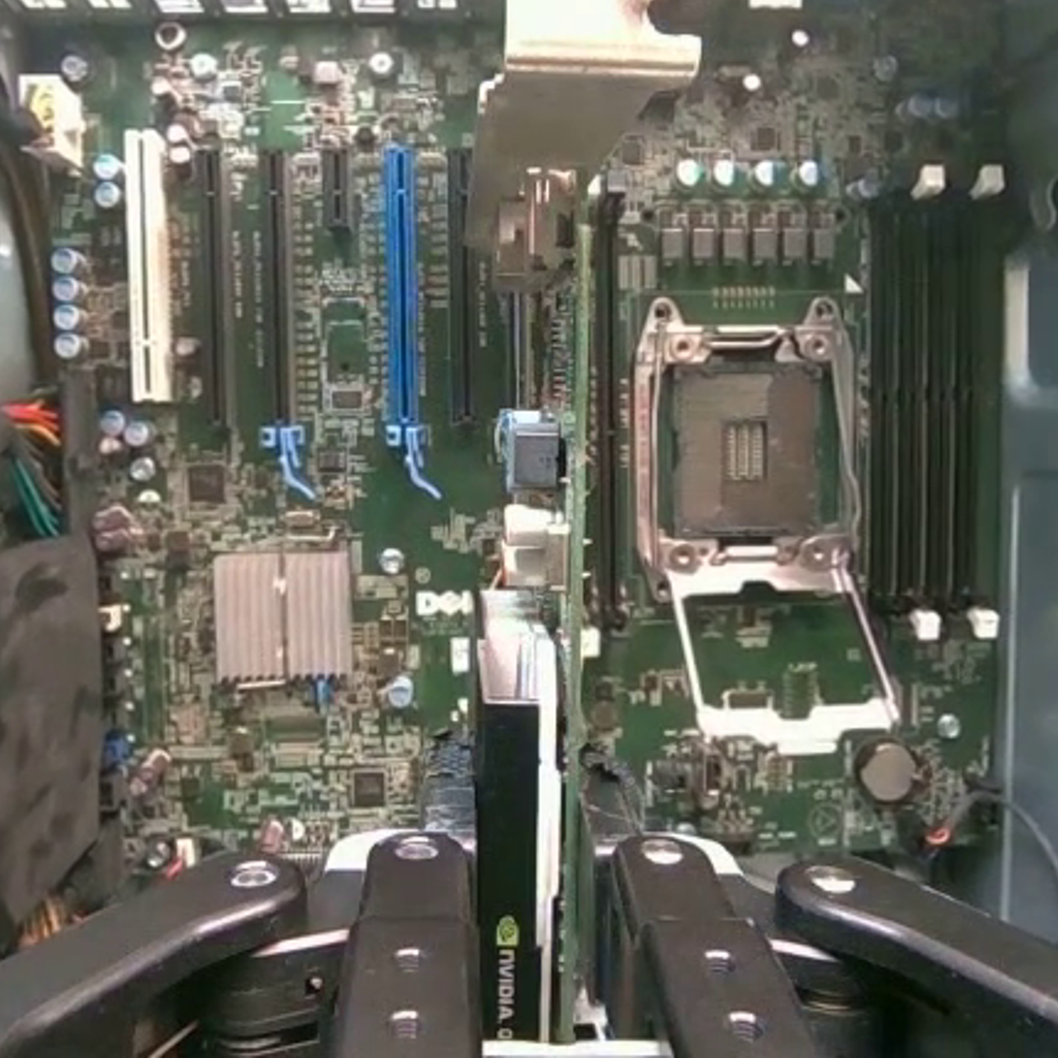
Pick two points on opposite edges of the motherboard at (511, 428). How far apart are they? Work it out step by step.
Actual size ≈ 30.6 cm
Edge pixels: (103, 460), (996, 391)
Size in the image = sqrt((996 - 103)^2 + (460 - 391)^2) = 896 px
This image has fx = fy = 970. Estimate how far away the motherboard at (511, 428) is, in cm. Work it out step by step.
Depth = focal length * actual size / size in the image = 970 * 30.6 / 896 = 33.1 cm
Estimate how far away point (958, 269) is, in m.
0.331
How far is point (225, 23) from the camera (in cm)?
31.7
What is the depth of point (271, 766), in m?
0.331
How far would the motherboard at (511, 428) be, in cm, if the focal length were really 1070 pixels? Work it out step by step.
Depth = focal length * actual size / size in the image = 1070 * 30.6 / 896 = 36.5 cm
